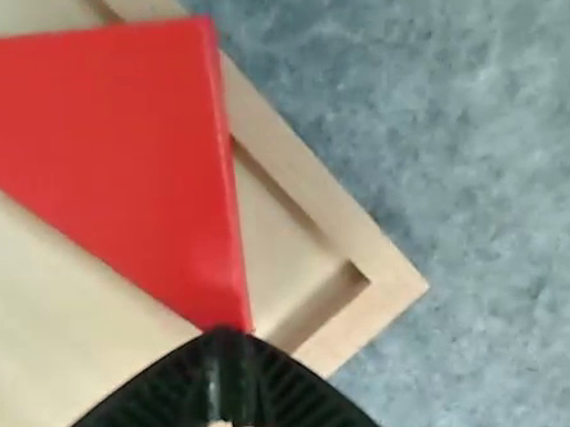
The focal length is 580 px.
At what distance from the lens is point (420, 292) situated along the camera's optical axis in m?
0.12

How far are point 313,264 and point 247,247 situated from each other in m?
0.01

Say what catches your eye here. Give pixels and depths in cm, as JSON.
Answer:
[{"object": "red triangle", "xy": [90, 140], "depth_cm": 10.8}]

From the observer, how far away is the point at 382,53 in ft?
0.37

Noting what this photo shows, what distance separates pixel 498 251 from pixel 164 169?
2.79 inches

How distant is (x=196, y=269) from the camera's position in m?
0.12

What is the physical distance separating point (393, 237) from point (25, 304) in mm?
76

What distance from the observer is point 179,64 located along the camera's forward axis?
0.340 ft

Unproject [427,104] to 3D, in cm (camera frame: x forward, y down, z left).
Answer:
(11.5, -2.1, -2.8)

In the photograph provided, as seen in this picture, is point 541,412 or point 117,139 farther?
point 541,412

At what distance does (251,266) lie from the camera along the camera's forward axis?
118mm

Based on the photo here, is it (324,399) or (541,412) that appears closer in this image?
(324,399)

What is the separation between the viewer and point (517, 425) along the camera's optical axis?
0.13 m

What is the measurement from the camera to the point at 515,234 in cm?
12.2

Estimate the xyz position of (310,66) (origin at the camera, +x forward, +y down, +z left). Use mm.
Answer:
(112, -28, -5)

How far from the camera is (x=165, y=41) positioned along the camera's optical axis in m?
0.10

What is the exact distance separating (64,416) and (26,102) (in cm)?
6.5
